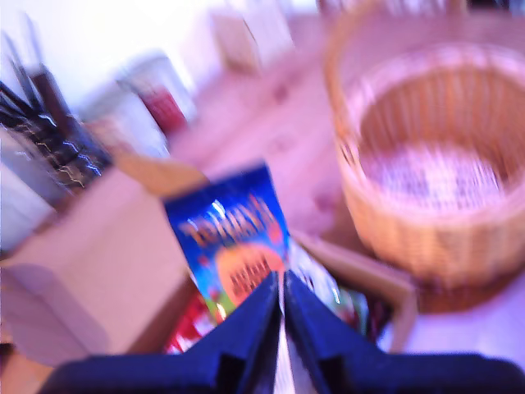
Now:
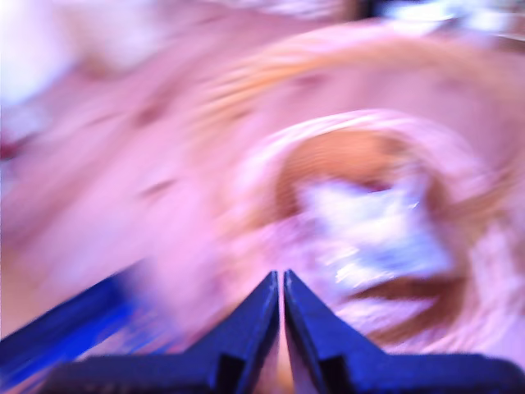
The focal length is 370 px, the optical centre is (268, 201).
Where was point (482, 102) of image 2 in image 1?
out of view
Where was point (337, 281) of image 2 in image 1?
[421, 198]
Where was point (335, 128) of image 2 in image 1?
[417, 68]
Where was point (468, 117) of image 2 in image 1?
out of view
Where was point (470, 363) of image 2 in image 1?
on the gripper
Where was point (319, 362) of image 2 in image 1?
on the gripper
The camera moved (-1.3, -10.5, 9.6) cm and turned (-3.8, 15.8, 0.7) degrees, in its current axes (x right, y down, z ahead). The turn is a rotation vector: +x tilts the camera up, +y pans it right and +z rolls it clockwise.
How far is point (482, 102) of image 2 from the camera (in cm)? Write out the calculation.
Match in image 1: out of view, so can't triangulate
Estimated depth ≈ 48.4 cm
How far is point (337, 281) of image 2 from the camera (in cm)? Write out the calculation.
Match in image 1: (421, 198)
Lens distortion: small
With the camera's turn undone = (421, 198) rotated by (3.8, -15.8, -0.7) degrees = (311, 173)
Disparity in y = 173 - 281 = -108 px
Pixels from centre = 173 - 201 = -28 px
Depth = (focal length · move down - pixels from centre · move ahead) / disparity = (370 · (-10.5) - (-28) · 9.6) / (-108) = (-3885 - (-268.8)) / (-108) = -3616.2 / (-108) = 33.5 cm
